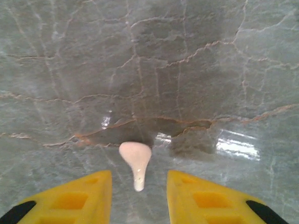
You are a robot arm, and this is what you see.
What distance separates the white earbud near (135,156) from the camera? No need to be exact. 4 inches
